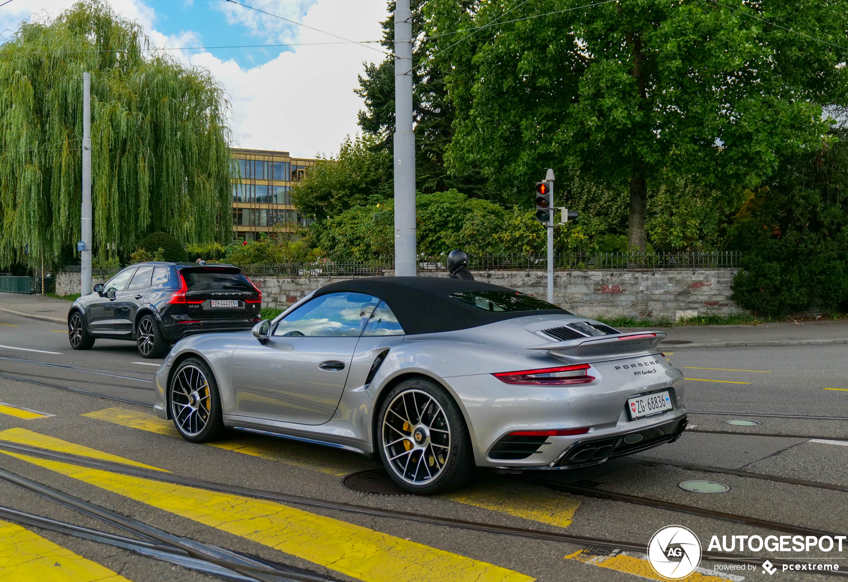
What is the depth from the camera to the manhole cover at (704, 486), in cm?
475.0
